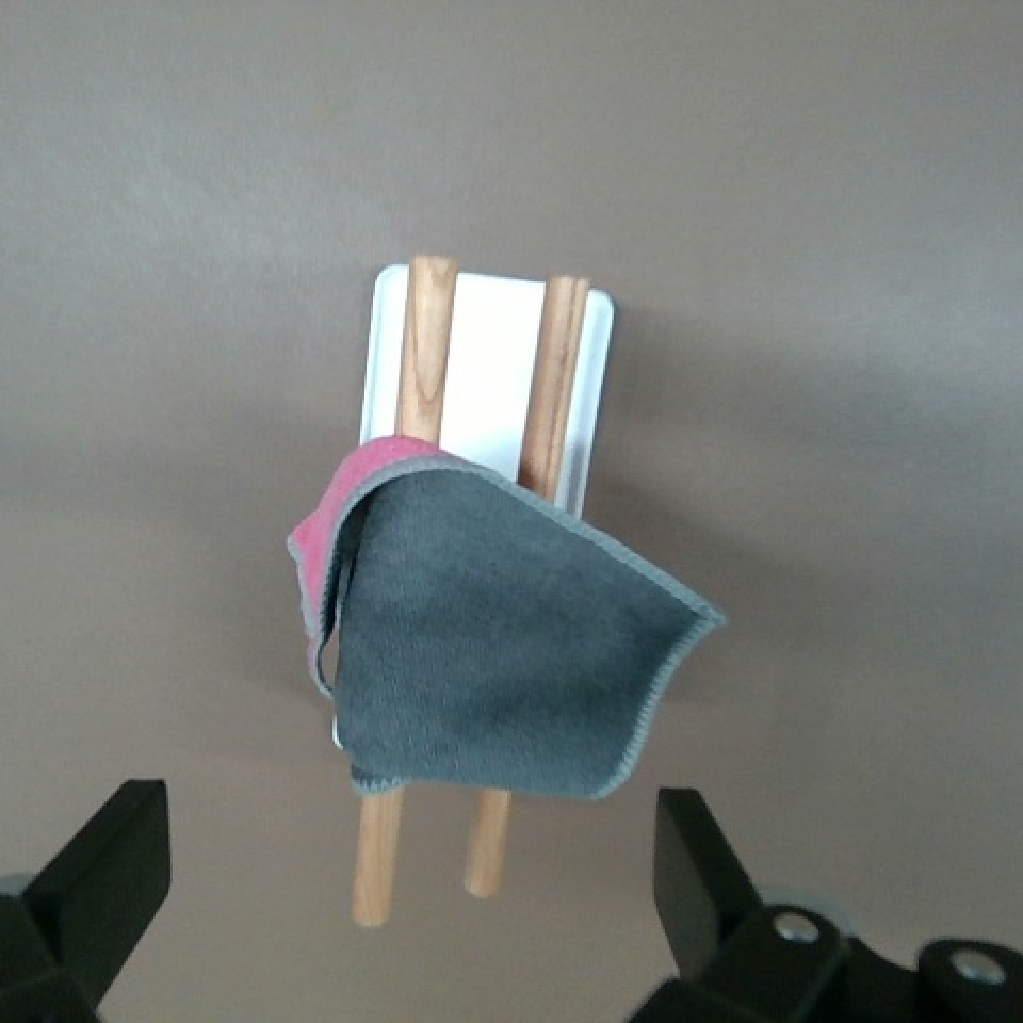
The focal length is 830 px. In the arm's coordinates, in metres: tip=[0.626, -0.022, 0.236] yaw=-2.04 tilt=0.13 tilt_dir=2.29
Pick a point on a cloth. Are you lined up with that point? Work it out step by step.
Cloth: pixel (514, 644)
Going straight down, the gripper lands at: (451, 640)
Error right in the picture ≈ 0.021 m
Error up in the picture ≈ -0.003 m
Picture right, in the arm's axes = (cos(yaw), sin(yaw)) = (cos(-2.04), sin(-2.04)) = (-0.452, -0.892)
Picture up, in the arm's axes = (-sin(yaw), cos(yaw)) = (0.892, -0.452)
Move = error right × picture right + error up × picture up = 0.021 × (-0.452, -0.892) + (-0.003) × (0.892, -0.452) = (-0.012, -0.017) m
Target = tip + move = (0.626, -0.022) + (-0.012, -0.017) = (0.614, -0.039) m
Length of the move = √((-0.012)² + (-0.017)²) = 0.021 m
Lined up (within 0.02 m)? 0.021 ≥ 0.02, so no
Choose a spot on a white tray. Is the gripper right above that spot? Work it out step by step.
White tray: pixel (495, 320)
Going straight down, the gripper lands at: (451, 640)
Error right in the picture ≈ 0.014 m
Error up in the picture ≈ 0.105 m
Picture right, in the arm's axes = (cos(yaw), sin(yaw)) = (cos(-2.04), sin(-2.04)) = (-0.452, -0.892)
Picture up, in the arm's axes = (-sin(yaw), cos(yaw)) = (0.892, -0.452)
Move = error right × picture right + error up × picture up = 0.014 × (-0.452, -0.892) + 0.105 × (0.892, -0.452) = (0.087, -0.060) m
Target = tip + move = (0.626, -0.022) + (0.087, -0.060) = (0.713, -0.082) m
Length of the move = √(0.087² + (-0.060)²) = 0.106 m
Lined up (within 0.02 m)? 0.106 ≥ 0.02, so no
